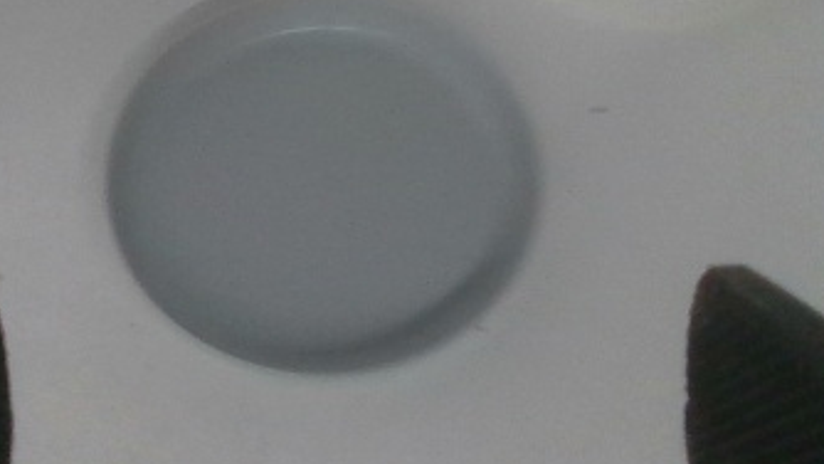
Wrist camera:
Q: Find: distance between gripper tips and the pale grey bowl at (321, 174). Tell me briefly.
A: 38.2 cm from the fingertips.
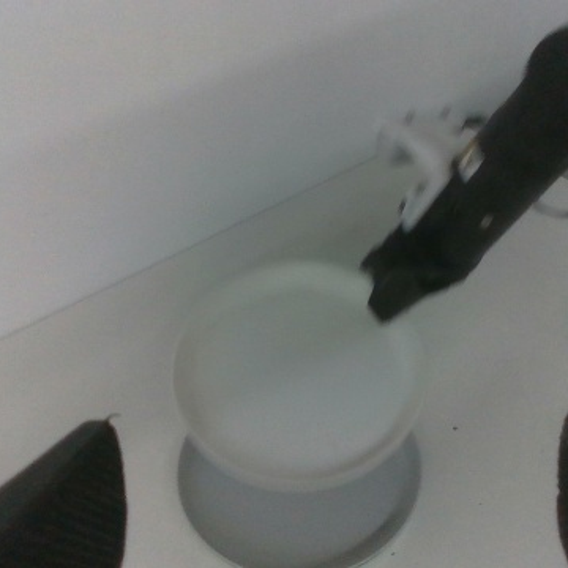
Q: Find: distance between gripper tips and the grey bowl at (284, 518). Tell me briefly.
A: 43.7 cm from the fingertips.
